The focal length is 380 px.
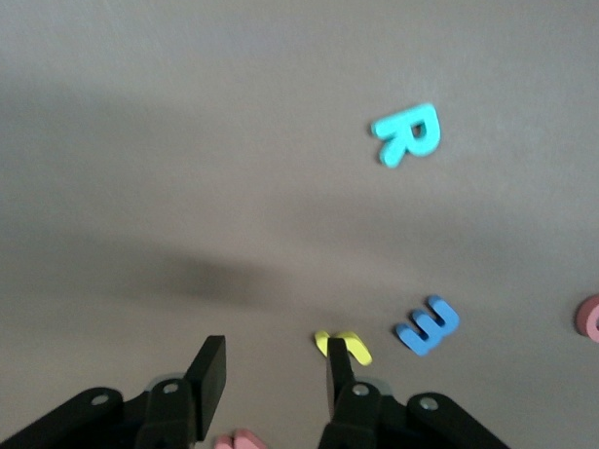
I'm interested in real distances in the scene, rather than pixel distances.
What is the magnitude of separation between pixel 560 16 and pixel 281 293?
0.708 feet

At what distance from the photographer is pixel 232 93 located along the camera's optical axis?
0.653ft

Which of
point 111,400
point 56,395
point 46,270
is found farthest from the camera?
point 56,395

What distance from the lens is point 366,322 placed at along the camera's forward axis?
9.48 inches

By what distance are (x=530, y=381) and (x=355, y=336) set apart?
13.3 centimetres

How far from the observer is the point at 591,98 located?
8.33 inches

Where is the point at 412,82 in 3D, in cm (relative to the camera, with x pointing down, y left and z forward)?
(-7.7, -6.1, 20.3)

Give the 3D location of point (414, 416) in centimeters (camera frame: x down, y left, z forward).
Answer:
(5.4, -3.2, 10.5)

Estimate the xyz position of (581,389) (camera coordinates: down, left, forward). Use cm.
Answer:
(11.7, -20.1, 26.7)

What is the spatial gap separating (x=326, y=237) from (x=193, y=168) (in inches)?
3.36

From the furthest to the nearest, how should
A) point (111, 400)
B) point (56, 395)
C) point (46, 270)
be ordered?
point (56, 395) > point (46, 270) > point (111, 400)

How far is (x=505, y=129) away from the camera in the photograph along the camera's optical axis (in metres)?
0.213

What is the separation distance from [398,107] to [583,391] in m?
0.243

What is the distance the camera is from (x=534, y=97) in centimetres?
20.9

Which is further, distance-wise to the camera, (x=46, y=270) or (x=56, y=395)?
(x=56, y=395)

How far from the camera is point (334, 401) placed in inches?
4.92

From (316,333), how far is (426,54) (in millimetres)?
175

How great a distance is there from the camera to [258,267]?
8.90 inches

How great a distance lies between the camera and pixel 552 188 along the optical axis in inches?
8.83

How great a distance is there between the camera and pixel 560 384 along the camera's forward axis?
10.40 inches

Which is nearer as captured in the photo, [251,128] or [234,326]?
[251,128]

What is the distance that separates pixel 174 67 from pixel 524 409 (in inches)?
12.59
